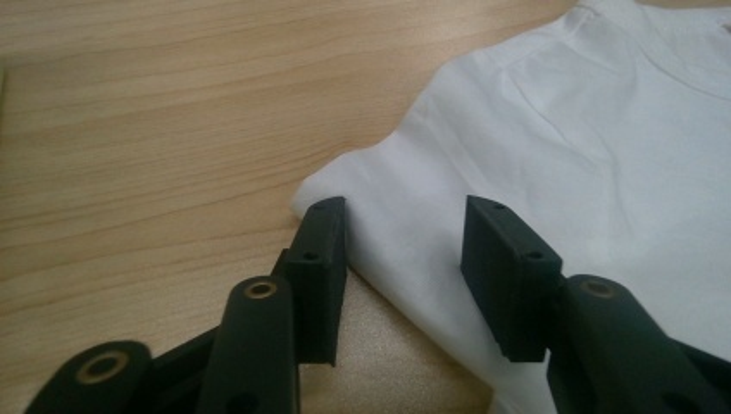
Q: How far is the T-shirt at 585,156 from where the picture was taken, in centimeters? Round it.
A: The T-shirt at 585,156 sits about 13 centimeters away.
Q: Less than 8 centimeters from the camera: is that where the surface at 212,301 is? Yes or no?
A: No
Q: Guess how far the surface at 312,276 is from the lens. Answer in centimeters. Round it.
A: Approximately 7 centimeters.
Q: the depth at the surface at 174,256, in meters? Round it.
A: Depth: 0.11 meters.
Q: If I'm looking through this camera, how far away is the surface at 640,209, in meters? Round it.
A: Somewhere near 0.13 meters.
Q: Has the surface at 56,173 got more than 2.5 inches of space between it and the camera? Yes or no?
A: Yes
